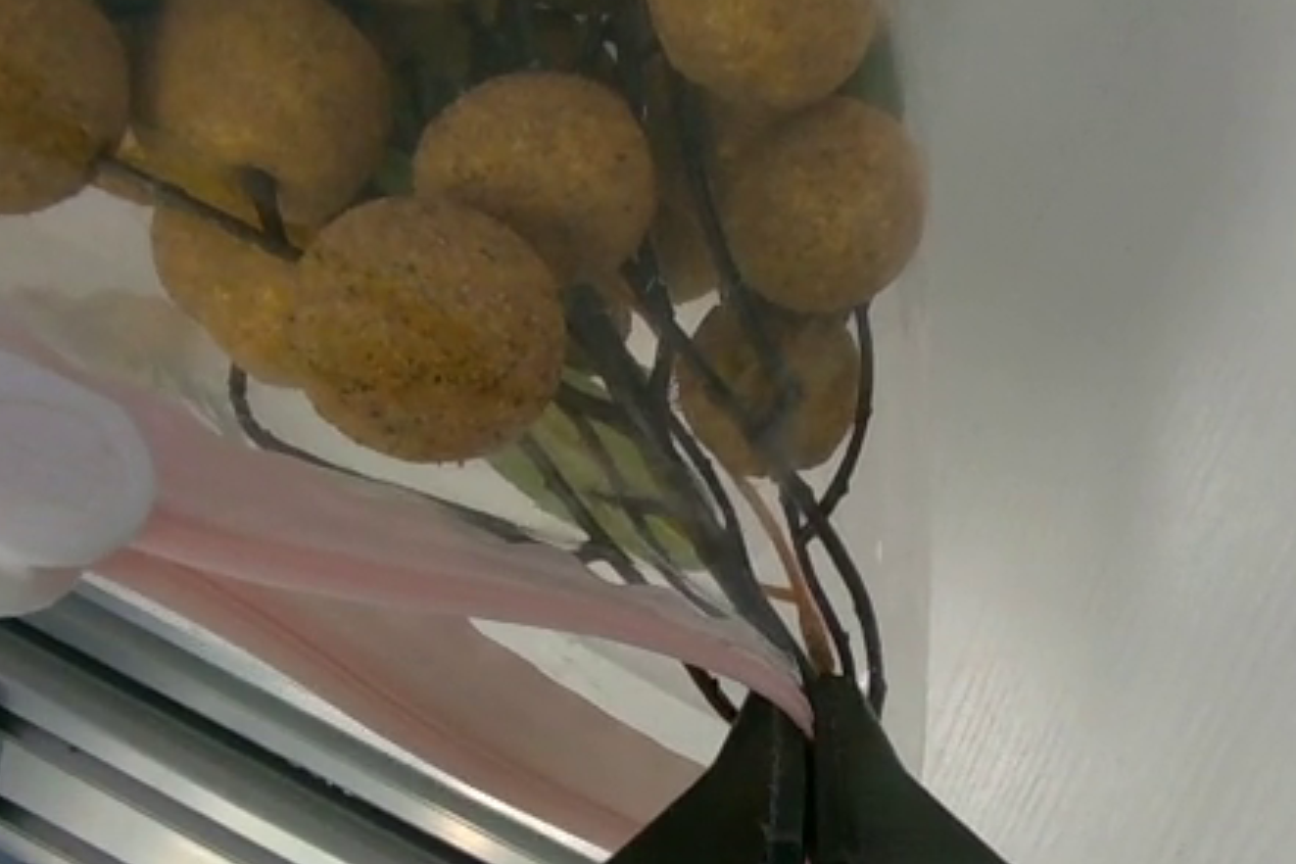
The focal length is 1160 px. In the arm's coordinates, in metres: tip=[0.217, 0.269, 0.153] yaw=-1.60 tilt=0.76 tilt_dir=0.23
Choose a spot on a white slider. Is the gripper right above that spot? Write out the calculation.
White slider: pixel (10, 474)
Where the gripper would land: (950, 550)
Gap right in the image ≈ -0.032 m
Gap up in the image ≈ 0.036 m
Image right, in the arm's axes = (cos(yaw), sin(yaw)) = (cos(-1.60), sin(-1.60)) = (-0.029, -1.000)
Image up, in the arm's axes = (-sin(yaw), cos(yaw)) = (1.000, -0.029)
Move = gap right × image right + gap up × image up = -0.032 × (-0.029, -1.000) + 0.036 × (1.000, -0.029) = (0.037, 0.031) m
Goal = tip + move = (0.217, 0.269) + (0.037, 0.031) = (0.254, 0.300) m
Length of the move = √(0.037² + 0.031²) = 0.048 m
Lined up (within 0.02 m)? 0.048 ≥ 0.02, so no
